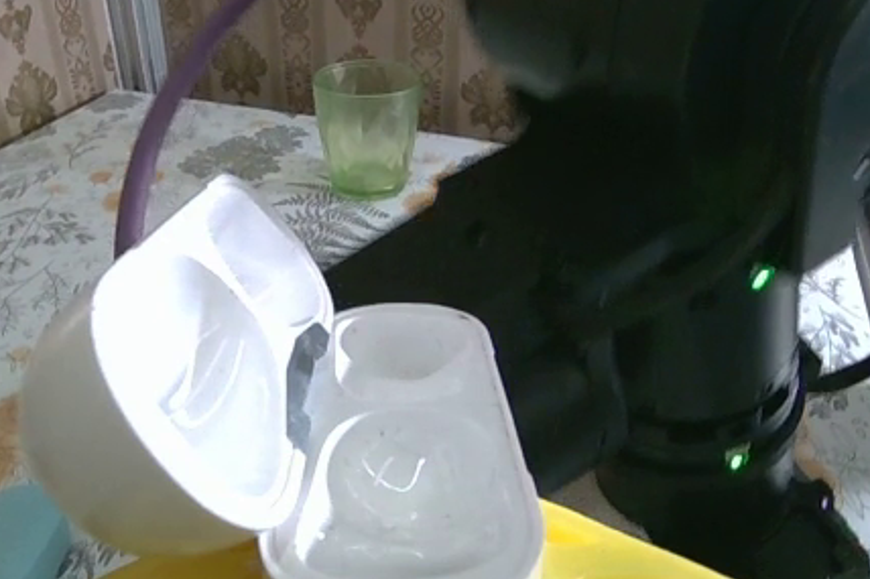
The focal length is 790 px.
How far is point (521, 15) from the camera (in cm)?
15.7
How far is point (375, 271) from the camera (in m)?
0.17
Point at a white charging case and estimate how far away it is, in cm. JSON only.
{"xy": [206, 411], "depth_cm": 6.2}
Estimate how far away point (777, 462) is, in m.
0.21
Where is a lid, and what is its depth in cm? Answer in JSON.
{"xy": [202, 336], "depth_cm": 6.8}
